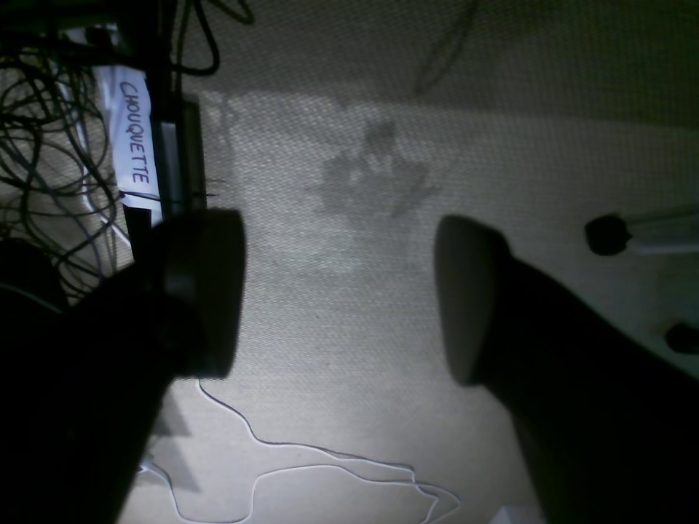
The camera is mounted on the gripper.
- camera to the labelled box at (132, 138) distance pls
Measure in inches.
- about 17.1 in
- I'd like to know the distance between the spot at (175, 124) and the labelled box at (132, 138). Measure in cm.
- about 5.0 cm
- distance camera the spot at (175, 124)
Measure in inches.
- about 17.6 in
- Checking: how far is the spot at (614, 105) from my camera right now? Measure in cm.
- about 54.6 cm
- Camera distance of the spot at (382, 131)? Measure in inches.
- about 20.8 in
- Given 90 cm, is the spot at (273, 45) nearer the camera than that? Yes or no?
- yes
